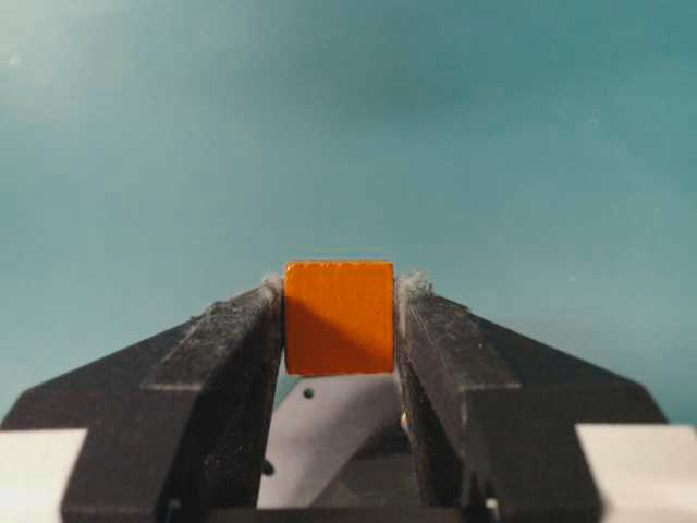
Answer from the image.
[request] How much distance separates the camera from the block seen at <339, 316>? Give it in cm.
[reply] around 15.4 cm
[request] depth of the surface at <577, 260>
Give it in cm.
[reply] around 31.3 cm
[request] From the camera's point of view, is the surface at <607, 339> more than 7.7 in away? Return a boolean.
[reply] true
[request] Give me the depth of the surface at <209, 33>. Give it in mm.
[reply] around 329 mm
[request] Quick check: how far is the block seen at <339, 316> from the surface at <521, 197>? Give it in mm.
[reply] around 185 mm
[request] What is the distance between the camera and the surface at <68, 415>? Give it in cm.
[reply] around 8.4 cm
